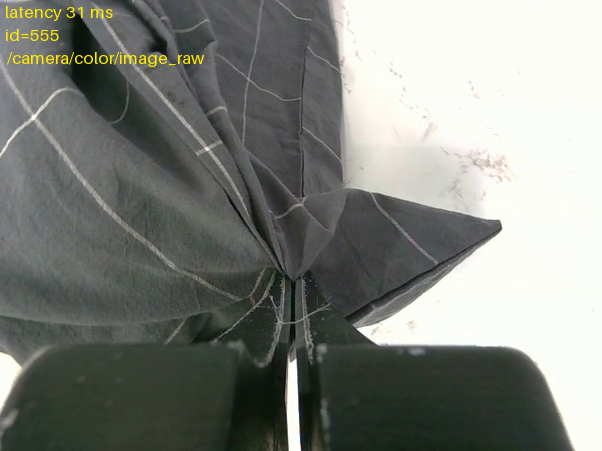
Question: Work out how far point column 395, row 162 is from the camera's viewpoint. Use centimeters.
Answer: 31.8 cm

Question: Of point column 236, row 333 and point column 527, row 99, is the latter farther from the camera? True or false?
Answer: true

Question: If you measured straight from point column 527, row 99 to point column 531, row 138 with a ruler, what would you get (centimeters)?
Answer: 3.3 cm

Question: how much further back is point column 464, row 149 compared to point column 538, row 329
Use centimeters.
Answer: 4.2 cm

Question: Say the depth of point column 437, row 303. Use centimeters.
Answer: 28.4 cm

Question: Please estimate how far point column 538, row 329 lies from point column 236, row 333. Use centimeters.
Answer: 25.3 cm

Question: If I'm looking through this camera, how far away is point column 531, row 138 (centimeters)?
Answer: 27.9 cm

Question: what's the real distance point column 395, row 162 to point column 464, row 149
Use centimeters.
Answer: 5.6 cm

